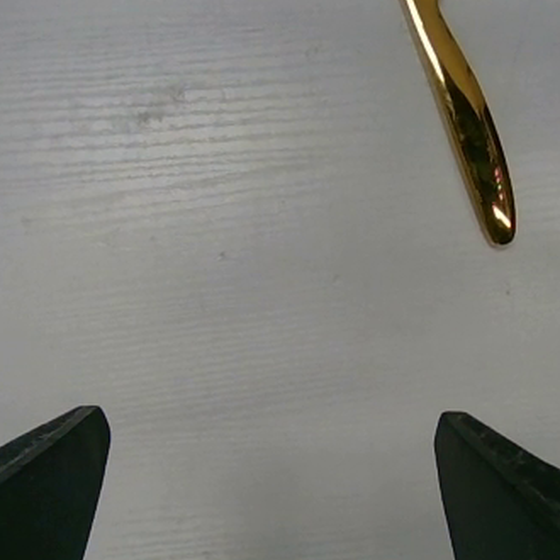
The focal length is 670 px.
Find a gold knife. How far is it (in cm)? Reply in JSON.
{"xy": [453, 94], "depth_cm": 25.0}
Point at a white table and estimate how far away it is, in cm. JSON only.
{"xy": [184, 187], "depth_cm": 25.3}
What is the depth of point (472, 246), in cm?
25.7
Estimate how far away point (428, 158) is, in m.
0.254
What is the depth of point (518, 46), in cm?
25.2
